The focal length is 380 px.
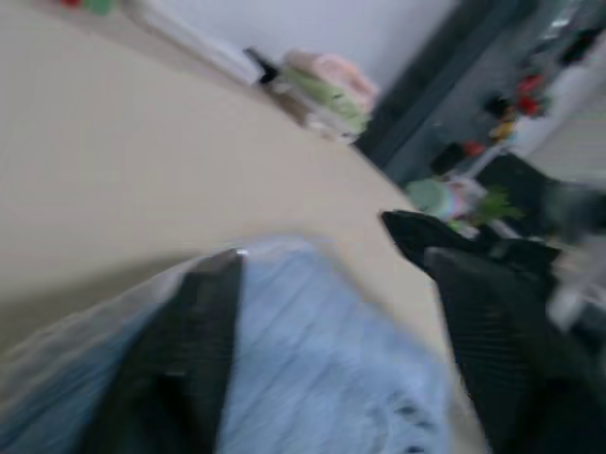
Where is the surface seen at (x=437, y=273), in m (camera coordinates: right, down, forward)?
(0.040, 0.013, 0.109)

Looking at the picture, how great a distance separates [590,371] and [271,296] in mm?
104

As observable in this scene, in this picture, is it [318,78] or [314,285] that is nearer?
[314,285]

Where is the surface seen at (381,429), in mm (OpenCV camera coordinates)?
(28, 71, 131)

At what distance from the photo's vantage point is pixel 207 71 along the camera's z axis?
50.9cm

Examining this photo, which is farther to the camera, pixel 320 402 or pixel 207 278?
pixel 320 402

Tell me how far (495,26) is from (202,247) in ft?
3.534

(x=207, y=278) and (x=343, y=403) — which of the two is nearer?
(x=207, y=278)

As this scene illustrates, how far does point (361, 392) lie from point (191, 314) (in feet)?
0.302

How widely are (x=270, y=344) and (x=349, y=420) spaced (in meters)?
0.037

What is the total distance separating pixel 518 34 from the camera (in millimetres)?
1049

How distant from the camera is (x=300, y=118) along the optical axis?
0.619 metres

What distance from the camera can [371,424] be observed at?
0.130m

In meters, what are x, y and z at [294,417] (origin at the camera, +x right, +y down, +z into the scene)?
(-0.002, 0.058, 0.114)

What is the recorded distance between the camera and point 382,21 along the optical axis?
2.800ft

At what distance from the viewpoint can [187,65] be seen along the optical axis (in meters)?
0.461

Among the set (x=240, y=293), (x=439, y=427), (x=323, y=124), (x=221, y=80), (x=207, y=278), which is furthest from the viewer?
(x=323, y=124)

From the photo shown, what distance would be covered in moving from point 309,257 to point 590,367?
0.136 meters

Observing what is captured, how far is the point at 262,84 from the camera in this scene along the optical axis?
65.5 cm

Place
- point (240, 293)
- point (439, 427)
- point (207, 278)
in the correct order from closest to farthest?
point (207, 278) → point (240, 293) → point (439, 427)

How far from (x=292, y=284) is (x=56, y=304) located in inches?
3.43

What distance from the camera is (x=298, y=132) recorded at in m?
0.565

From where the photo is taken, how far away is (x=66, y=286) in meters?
0.131
